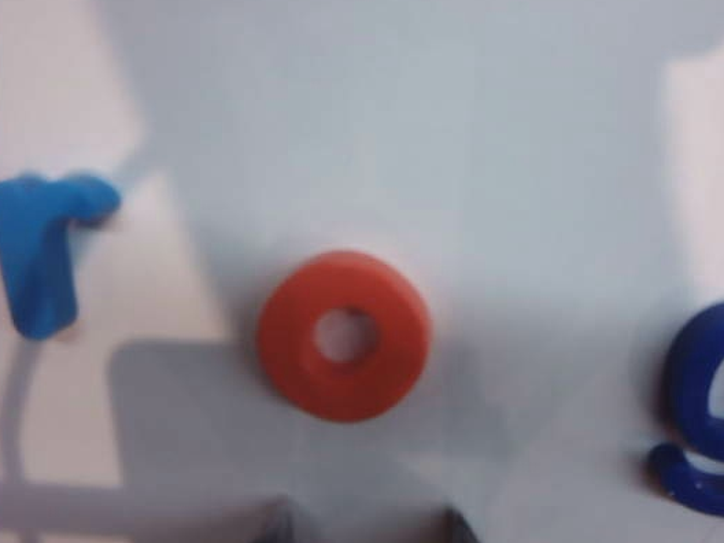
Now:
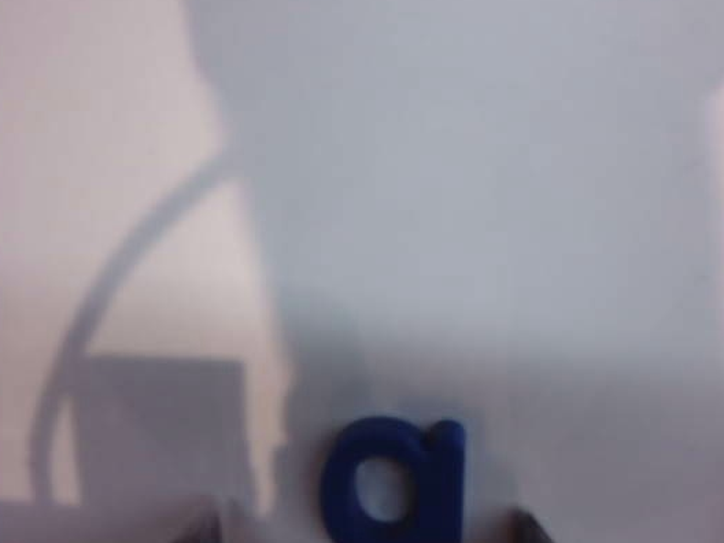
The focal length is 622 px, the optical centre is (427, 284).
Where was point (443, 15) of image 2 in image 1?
out of view
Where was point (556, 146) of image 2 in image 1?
out of view
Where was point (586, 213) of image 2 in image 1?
out of view
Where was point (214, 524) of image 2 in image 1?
on the gripper
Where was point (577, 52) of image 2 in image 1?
out of view
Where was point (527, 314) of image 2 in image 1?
out of view
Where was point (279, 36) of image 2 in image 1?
out of view
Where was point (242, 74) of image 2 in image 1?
out of view
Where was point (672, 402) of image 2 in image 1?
out of view
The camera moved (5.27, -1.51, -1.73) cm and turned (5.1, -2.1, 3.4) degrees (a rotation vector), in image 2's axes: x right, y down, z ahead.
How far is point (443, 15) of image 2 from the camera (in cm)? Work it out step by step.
Match in image 1: out of view, so can't triangulate
Depth by eye ≈ 8.8 cm
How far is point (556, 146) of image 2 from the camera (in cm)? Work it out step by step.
Match in image 1: out of view, so can't triangulate
Depth by eye ≈ 9.1 cm
